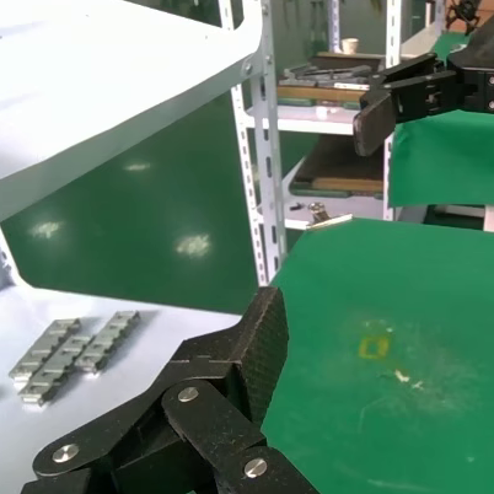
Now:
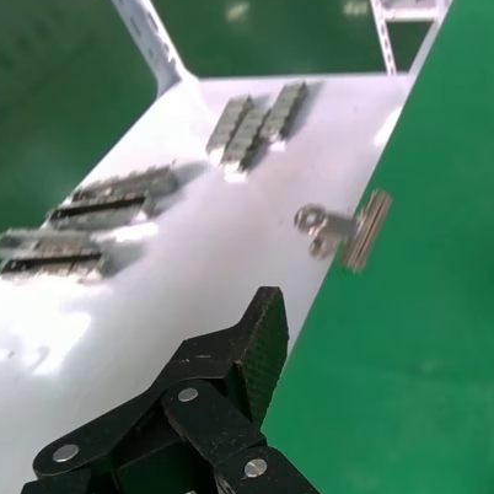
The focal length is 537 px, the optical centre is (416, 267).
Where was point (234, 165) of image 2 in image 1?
[35, 396]
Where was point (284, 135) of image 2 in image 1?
[100, 367]
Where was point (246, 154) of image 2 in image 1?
[52, 385]
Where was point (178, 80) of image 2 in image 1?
[10, 284]
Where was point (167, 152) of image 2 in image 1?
out of view
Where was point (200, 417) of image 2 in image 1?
on the gripper
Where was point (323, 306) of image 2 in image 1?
out of view
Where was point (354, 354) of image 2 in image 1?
out of view
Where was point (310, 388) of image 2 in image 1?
out of view
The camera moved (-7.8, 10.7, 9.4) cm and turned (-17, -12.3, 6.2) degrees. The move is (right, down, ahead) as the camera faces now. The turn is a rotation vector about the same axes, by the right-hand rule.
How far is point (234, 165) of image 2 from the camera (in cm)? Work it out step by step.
In image 1: (35, 396)
Lens distortion: too large to triangulate
Depth: about 60.3 cm
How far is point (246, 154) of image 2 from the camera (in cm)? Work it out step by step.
In image 1: (52, 385)
Lens distortion: too large to triangulate
Depth: about 61.1 cm
